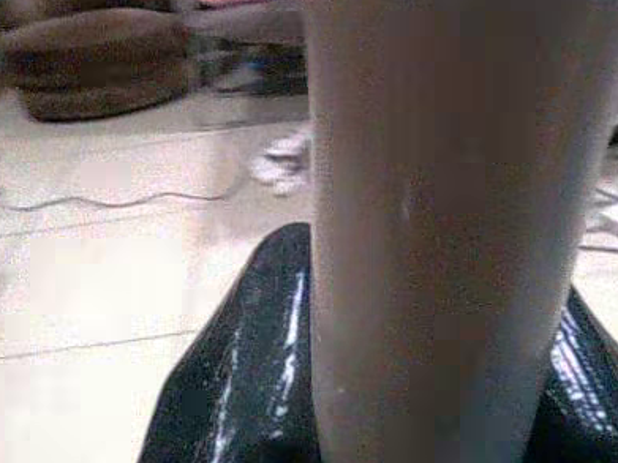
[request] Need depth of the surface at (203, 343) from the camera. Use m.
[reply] Around 0.077 m
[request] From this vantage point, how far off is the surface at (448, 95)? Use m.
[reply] Around 0.057 m
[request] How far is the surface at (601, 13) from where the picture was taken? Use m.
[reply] Around 0.055 m
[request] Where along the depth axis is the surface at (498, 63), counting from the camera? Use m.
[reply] Around 0.055 m
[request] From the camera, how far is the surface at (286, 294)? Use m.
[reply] Around 0.069 m
